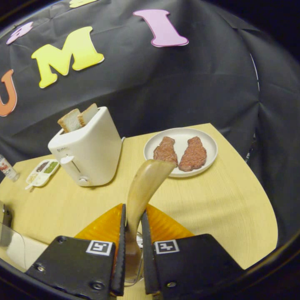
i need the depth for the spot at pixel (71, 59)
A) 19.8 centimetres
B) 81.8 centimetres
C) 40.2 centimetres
C

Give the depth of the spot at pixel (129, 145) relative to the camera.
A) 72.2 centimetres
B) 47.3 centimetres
B

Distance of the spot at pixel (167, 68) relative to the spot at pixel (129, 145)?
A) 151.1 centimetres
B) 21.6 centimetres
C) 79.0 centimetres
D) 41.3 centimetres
D

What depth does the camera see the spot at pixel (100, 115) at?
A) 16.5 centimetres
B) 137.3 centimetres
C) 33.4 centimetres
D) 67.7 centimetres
C

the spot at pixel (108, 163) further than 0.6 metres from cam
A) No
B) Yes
A

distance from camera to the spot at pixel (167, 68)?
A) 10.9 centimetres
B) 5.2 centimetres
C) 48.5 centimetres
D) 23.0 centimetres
C

